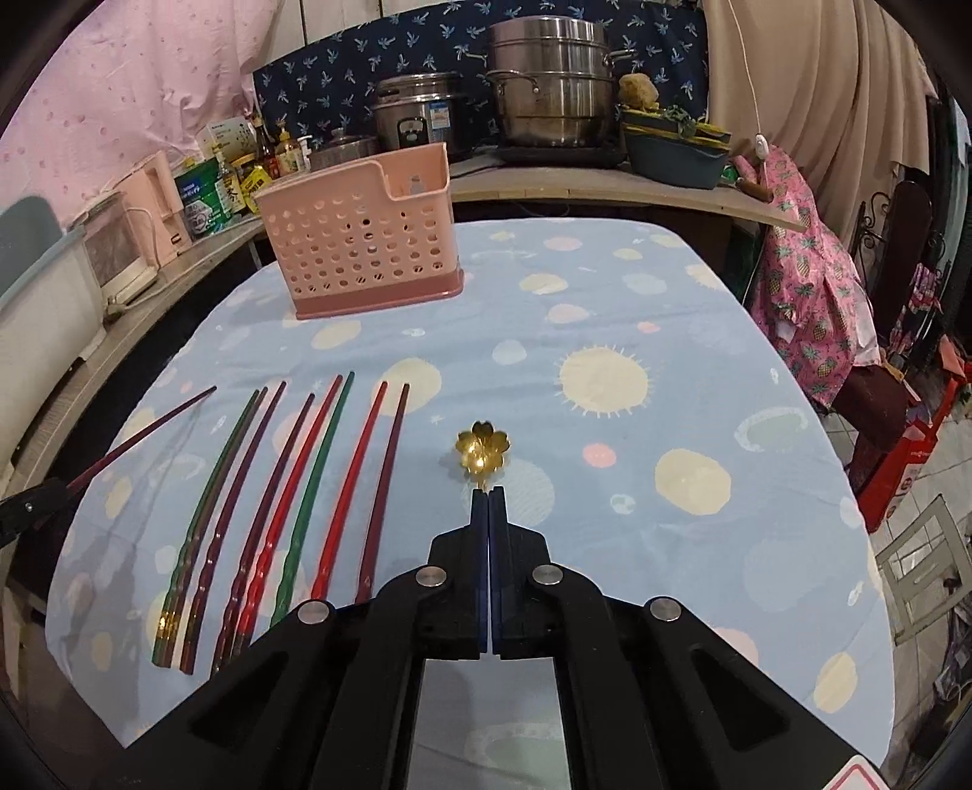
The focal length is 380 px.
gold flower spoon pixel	x=482, y=453
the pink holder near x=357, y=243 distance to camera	310 mm
